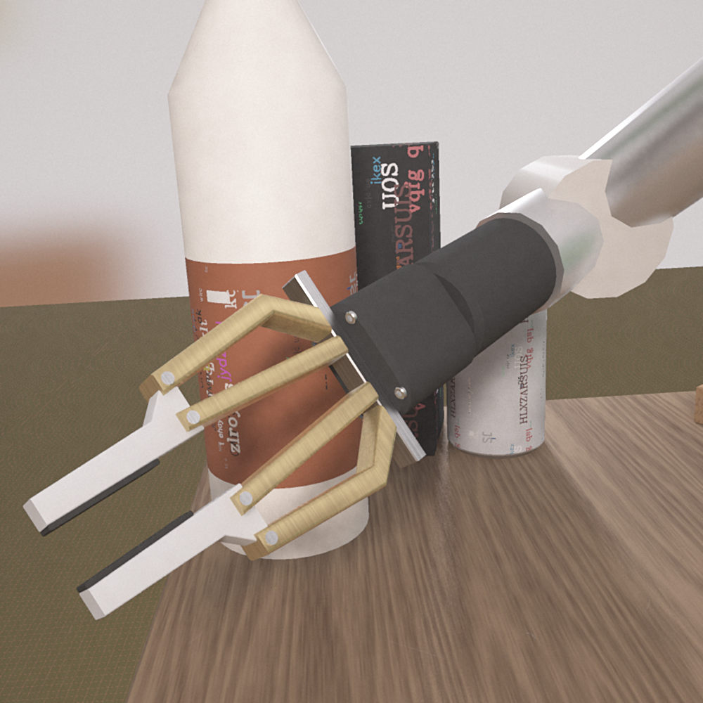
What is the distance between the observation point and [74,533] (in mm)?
1986

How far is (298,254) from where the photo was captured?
1.201ft

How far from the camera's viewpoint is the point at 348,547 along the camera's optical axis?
0.414 m

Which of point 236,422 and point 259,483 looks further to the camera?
point 236,422

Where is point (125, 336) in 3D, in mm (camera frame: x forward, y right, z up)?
(3985, -1152, 77)

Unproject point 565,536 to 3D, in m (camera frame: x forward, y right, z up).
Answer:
(0.414, 0.113, -0.098)

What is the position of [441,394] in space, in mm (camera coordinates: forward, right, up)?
(567, 66, -31)

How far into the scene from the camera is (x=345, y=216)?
15.08 inches

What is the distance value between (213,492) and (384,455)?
0.534 ft

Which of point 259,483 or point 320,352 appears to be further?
point 320,352

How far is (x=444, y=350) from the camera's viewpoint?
311mm

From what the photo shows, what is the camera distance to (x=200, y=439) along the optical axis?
256.4 centimetres

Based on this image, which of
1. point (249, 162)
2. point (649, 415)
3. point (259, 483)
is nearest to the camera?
point (259, 483)

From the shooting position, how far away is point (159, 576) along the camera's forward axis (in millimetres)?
230

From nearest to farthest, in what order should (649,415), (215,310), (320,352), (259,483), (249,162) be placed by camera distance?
(259,483) → (320,352) → (249,162) → (215,310) → (649,415)

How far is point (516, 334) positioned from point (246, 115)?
225 millimetres

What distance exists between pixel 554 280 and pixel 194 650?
0.232 metres

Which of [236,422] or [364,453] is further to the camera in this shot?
[236,422]

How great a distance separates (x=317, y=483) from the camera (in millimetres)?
398

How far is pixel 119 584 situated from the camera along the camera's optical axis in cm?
22.3

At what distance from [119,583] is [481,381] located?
0.316 m

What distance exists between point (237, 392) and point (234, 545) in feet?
0.581

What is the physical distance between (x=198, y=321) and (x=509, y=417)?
217 mm
